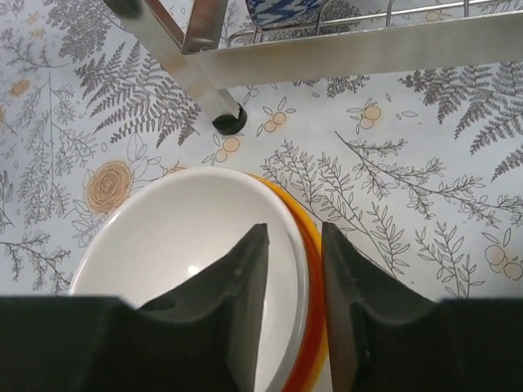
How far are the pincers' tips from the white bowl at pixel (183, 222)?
72 mm.
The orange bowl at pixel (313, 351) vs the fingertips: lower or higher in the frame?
Lower.
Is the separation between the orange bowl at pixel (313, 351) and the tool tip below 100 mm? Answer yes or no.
Yes.
